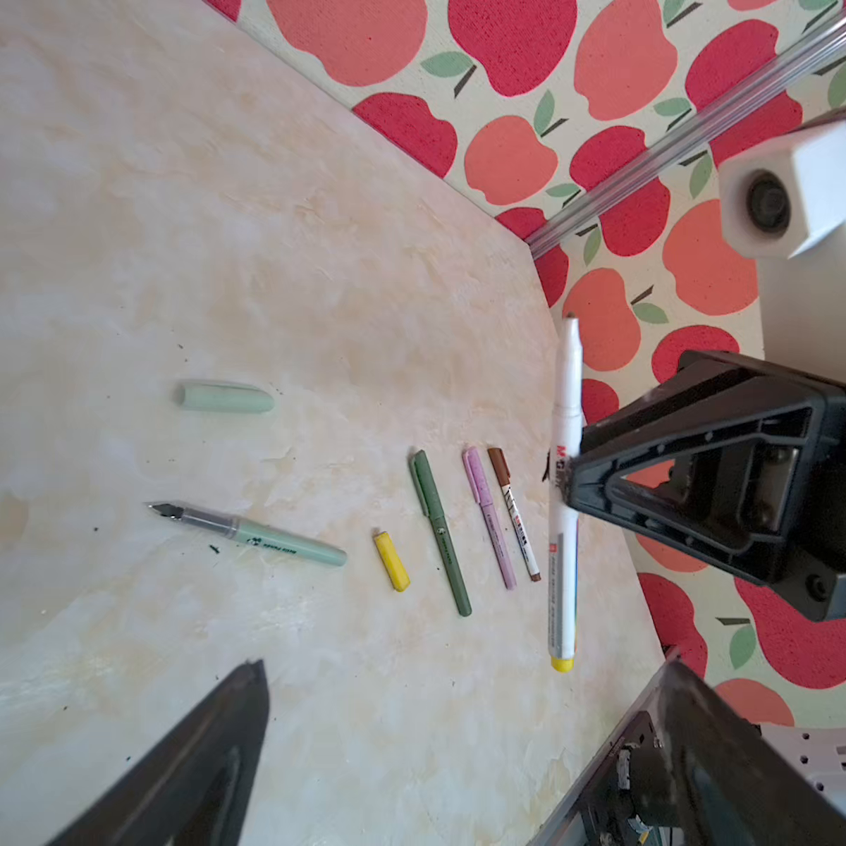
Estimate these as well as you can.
Cutting a strip off one side of this photo to lose the yellow cap seen at (392, 561) but keep the uncapped pale green pen seen at (265, 534), which side should I cut, left or right?
A: left
B: right
B: right

Panning a tight window horizontally from the yellow cap seen at (392, 561) toward the uncapped pale green pen seen at (265, 534): is that a pan to the left or right?
A: left
B: right
A: left

